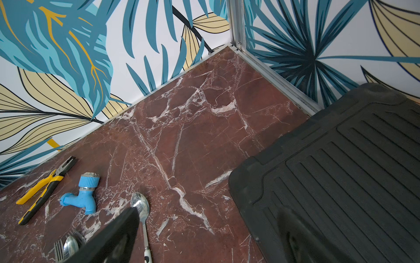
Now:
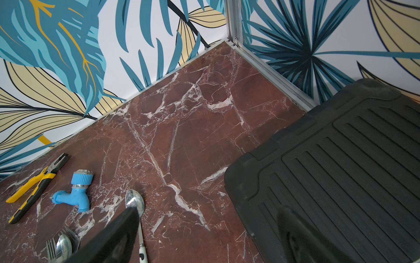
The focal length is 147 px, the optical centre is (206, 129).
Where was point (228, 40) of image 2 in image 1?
[232, 45]
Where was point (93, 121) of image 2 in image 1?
[100, 125]
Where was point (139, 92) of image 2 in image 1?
[144, 96]
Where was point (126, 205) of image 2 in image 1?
[132, 208]
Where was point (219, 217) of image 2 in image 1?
[224, 221]
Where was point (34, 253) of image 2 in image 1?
[42, 254]
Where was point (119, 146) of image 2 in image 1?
[124, 150]
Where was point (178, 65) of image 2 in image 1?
[182, 70]
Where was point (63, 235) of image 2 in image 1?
[71, 237]
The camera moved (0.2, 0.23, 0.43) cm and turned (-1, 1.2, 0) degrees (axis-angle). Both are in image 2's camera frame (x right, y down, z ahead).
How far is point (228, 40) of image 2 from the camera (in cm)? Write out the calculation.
Same point in image 1: (232, 45)
Lens distortion: small, but non-square pixels can throw off triangulation
Estimated depth ≈ 48.6 cm
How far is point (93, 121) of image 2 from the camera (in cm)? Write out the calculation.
Same point in image 1: (100, 125)
Lens distortion: small
Corrected for the turn = (100, 125) rotated by (1, -1.2, 0) degrees = (95, 122)
Disparity in x = 95 - 93 = 2 px, too small to triangulate
Estimated depth ≈ 47.2 cm
